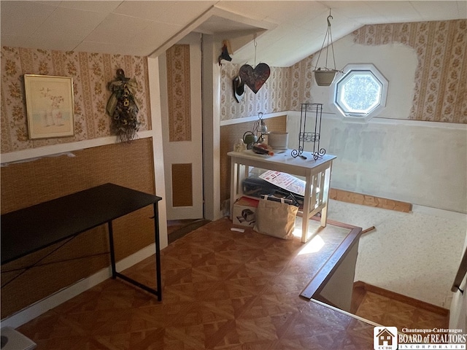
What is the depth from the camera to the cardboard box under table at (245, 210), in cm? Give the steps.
Edge pixels: (244, 196), (244, 227)
True size parallel to the image plane ≈ 30.3 cm
Size in the image = 227 − 196 = 31 px
Focal length ≈ 350 px
Distance = focal length × true size ÷ size in the image = 350 × 30.3 ÷ 31 = 342.1 cm
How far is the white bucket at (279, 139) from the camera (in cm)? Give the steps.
Edge pixels: (267, 141), (287, 141)
True size parallel to the image plane ≈ 19.8 cm
Size in the image = 287 − 267 = 20 px
Distance = focal length × true size ÷ size in the image = 350 × 19.8 ÷ 20 = 346.5 cm
